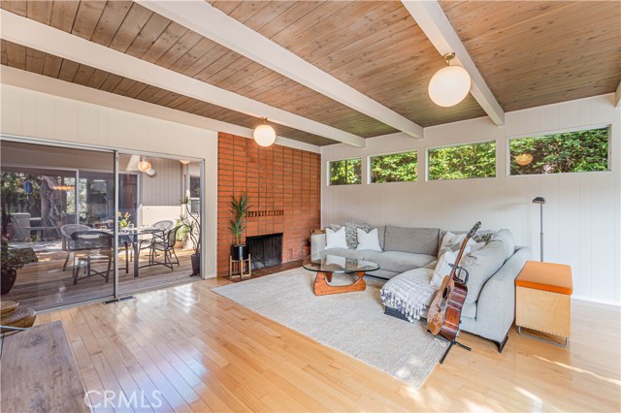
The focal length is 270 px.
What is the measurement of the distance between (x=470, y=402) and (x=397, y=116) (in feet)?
12.0

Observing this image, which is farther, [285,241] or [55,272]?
[285,241]

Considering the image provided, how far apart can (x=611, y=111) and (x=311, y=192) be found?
496 cm

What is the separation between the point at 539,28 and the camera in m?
2.16

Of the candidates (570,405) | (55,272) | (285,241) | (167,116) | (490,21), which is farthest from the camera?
(285,241)

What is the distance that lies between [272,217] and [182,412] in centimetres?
413

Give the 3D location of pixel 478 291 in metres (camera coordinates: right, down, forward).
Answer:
(1.55, 0.78, 2.51)

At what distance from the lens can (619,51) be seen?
251 cm

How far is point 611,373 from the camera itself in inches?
81.1

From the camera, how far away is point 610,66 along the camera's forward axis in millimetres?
2766

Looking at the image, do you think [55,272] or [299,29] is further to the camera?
[55,272]

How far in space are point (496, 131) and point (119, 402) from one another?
17.7ft

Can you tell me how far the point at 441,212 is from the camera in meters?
4.76

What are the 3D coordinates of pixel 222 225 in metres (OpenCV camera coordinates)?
(-1.55, 0.33, 4.80)

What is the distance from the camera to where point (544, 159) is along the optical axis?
153 inches

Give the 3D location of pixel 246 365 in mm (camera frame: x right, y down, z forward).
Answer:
(-508, 1268, 2172)

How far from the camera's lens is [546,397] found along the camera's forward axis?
5.94 feet

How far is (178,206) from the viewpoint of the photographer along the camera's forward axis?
504 centimetres

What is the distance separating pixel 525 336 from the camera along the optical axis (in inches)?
104

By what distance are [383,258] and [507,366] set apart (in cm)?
228

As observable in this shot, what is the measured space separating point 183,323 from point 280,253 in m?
3.04

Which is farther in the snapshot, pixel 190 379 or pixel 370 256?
pixel 370 256

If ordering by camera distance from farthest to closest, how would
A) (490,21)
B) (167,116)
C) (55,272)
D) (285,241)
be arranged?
1. (285,241)
2. (167,116)
3. (55,272)
4. (490,21)
